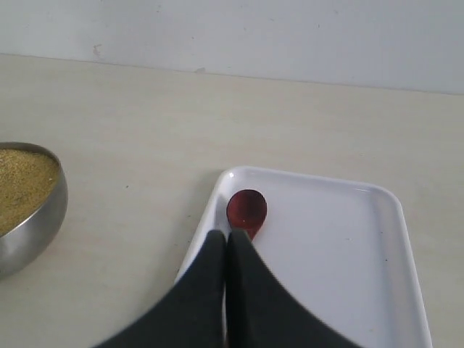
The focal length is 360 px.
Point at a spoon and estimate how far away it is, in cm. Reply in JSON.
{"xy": [246, 209], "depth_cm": 37.0}
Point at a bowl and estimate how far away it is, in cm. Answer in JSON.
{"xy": [36, 225], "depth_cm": 28.2}
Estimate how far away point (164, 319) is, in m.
0.07
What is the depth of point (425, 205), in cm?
39.0
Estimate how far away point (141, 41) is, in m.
0.68
